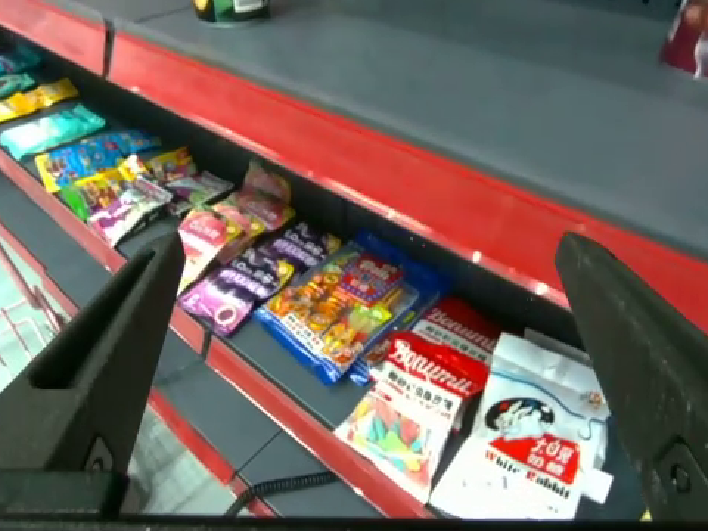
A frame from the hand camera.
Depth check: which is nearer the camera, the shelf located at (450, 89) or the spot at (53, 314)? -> The shelf located at (450, 89).
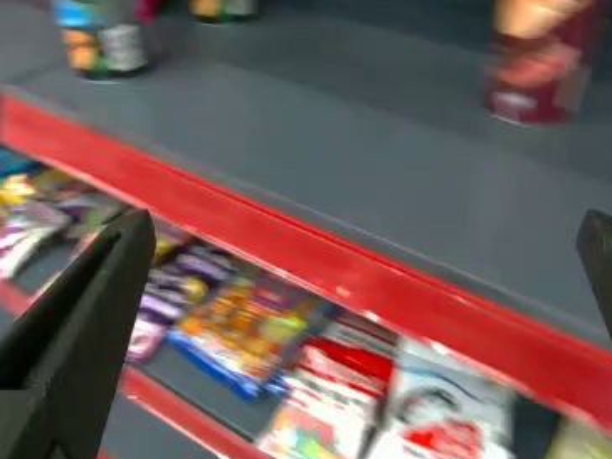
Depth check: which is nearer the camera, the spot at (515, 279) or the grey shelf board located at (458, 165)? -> The spot at (515, 279).
